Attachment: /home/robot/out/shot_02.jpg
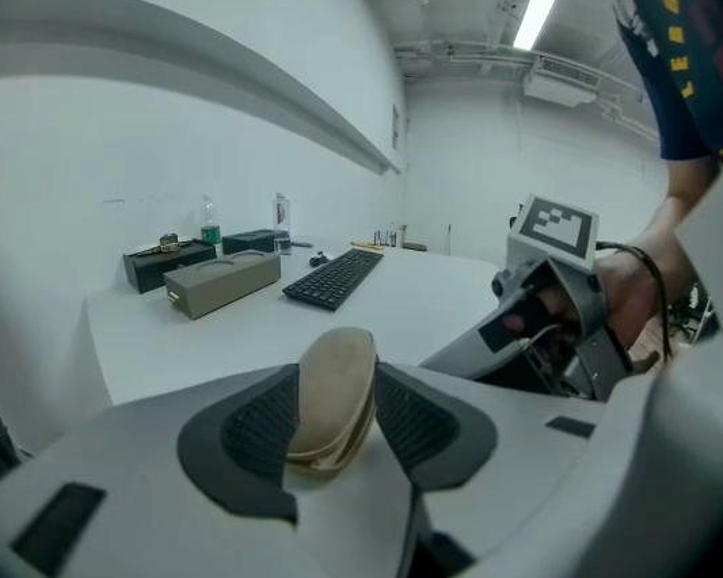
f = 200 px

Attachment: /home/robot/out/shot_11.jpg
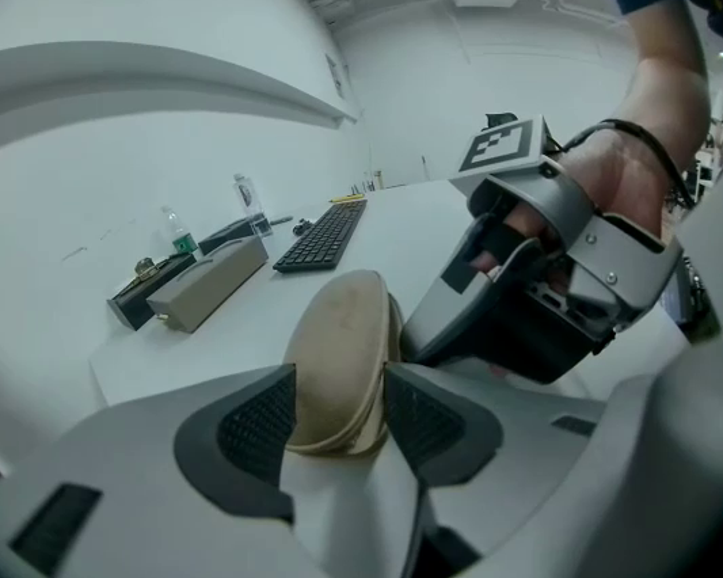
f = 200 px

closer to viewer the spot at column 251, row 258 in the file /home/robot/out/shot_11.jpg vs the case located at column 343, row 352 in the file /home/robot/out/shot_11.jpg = case located at column 343, row 352 in the file /home/robot/out/shot_11.jpg
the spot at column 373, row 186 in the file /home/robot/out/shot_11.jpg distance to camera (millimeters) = 2537
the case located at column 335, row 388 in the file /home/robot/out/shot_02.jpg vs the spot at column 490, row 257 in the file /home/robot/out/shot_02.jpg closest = case located at column 335, row 388 in the file /home/robot/out/shot_02.jpg
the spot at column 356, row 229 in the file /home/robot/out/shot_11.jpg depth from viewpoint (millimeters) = 488
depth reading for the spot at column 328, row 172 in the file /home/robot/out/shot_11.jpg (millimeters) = 1721
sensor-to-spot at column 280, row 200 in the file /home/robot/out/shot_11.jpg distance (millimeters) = 1050
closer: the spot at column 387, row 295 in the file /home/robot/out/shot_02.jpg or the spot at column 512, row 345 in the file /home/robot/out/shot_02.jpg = spot at column 512, row 345 in the file /home/robot/out/shot_02.jpg
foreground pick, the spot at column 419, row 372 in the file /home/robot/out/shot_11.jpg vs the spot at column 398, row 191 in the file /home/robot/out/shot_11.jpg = spot at column 419, row 372 in the file /home/robot/out/shot_11.jpg
